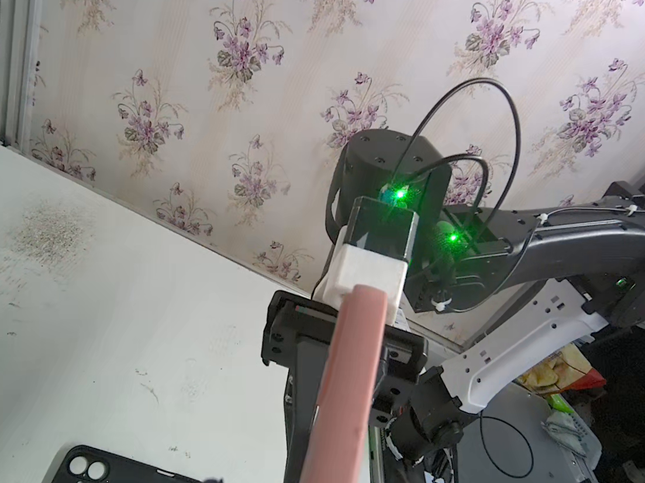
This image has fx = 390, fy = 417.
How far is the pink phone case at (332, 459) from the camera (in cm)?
7.7
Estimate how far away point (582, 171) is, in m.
0.708
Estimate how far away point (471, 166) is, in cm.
71.6
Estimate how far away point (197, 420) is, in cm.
49.0
